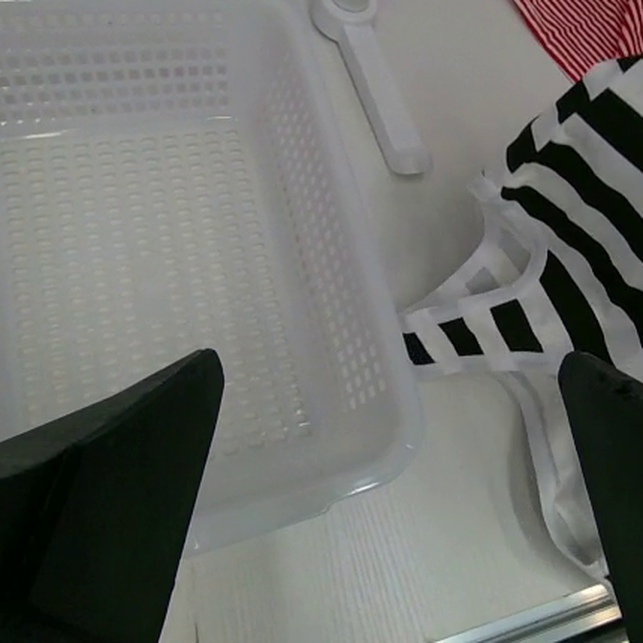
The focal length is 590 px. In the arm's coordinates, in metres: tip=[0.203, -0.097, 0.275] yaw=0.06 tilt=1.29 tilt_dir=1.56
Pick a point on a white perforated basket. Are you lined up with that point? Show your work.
White perforated basket: pixel (139, 195)
Where the gripper would land if lowered vertically: (305, 467)
Error right in the image ≈ -0.135 m
Error up in the image ≈ 0.194 m
Image right, in the arm's axes = (cos(yaw), sin(yaw)) = (cos(0.06), sin(0.06)) = (0.998, 0.060)
Image up, in the arm's axes = (-sin(yaw), cos(yaw)) = (-0.060, 0.998)
Move = error right × image right + error up × image up = -0.135 × (0.998, 0.060) + 0.194 × (-0.060, 0.998) = (-0.146, 0.186) m
Target = tip + move = (0.203, -0.097) + (-0.146, 0.186) = (0.057, 0.089) m
Distance to move = √((-0.146)² + 0.186²) = 0.236 m
Lined up (within 0.02 m)? 0.236 ≥ 0.02, so no
